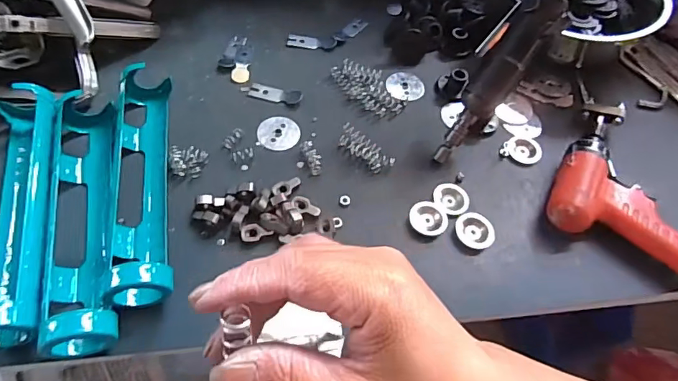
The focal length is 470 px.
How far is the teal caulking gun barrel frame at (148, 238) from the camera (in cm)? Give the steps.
Edges: (141, 64), (133, 309)
Physical size ≈ 23.4 cm
Size in pixels = sqrt((141 - 133)^2 + (309 - 64)^2) = 245 px
Depth = focal length * physical size / size in pixels = 470 * 23.4 / 245 = 44.9 cm
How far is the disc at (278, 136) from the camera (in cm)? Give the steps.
Edges: (256, 134), (300, 134)
Physical size ≈ 4.9 cm
Size in pixels = 300 - 256 = 44 px
Depth = focal length * physical size / size in pixels = 470 * 4.9 / 44 = 52.3 cm
